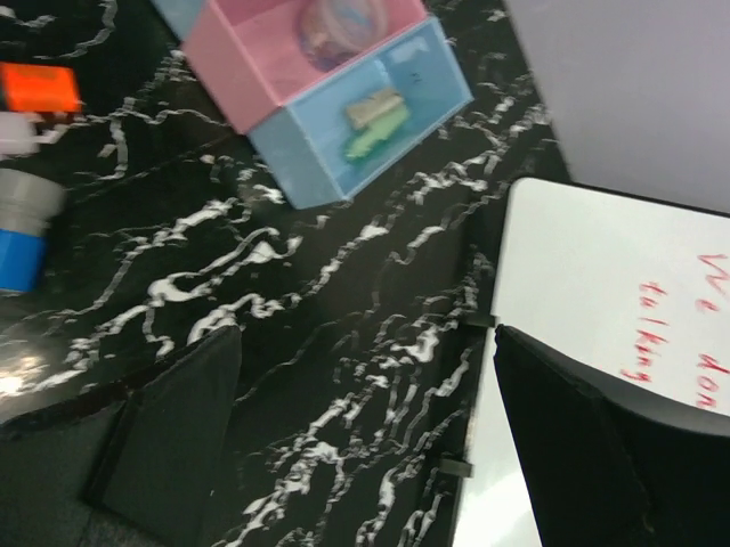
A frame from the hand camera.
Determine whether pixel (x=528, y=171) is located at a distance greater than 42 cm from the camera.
yes
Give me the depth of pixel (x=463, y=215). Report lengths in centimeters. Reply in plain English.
Relative to the camera, pixel (x=463, y=215) sits at a depth of 48.5 cm.
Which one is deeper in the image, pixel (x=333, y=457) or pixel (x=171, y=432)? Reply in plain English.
In this photo, of pixel (x=171, y=432) and pixel (x=333, y=457), the more distant one is pixel (x=333, y=457).
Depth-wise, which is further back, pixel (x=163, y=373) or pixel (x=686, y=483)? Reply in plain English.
Depth comparison of pixel (x=163, y=373) and pixel (x=686, y=483): the farther is pixel (x=163, y=373).
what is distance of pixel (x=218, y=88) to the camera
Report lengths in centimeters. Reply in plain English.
The camera's distance to pixel (x=218, y=88) comes out to 31.6 cm.
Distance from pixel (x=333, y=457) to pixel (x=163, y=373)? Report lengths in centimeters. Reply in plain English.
Measured in 3D, the distance from pixel (x=163, y=373) to pixel (x=333, y=457) is 30.6 cm.
